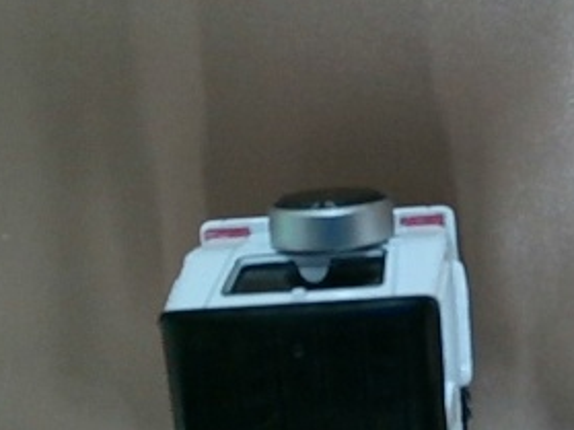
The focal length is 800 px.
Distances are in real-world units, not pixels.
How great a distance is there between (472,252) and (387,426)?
56mm

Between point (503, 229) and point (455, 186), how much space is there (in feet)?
0.046

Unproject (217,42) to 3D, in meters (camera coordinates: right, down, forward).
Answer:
(-0.014, -0.035, 0.168)

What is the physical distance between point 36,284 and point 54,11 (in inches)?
2.30

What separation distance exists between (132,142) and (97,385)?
0.182ft

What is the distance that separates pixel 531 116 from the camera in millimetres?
160

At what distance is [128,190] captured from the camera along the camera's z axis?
0.177m

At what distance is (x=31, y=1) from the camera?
17.2 cm

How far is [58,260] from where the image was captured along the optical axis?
7.20 inches

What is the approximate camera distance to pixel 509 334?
0.170 m

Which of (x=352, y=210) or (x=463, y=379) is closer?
(x=352, y=210)

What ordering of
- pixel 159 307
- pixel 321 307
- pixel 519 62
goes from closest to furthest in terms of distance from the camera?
pixel 321 307, pixel 519 62, pixel 159 307

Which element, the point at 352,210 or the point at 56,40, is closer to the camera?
the point at 352,210

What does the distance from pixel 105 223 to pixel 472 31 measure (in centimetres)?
8.7

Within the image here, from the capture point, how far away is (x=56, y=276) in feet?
0.603

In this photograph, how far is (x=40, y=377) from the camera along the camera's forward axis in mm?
189

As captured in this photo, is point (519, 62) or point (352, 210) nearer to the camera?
point (352, 210)

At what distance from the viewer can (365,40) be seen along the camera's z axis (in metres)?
0.163

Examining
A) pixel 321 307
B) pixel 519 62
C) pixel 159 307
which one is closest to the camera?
pixel 321 307

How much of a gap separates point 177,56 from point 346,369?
7.9cm

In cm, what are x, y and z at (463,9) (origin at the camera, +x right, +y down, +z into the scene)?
(3.6, -4.2, 15.8)

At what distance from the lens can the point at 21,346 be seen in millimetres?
188

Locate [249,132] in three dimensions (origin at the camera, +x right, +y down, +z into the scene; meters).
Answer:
(-0.007, -0.017, 0.170)
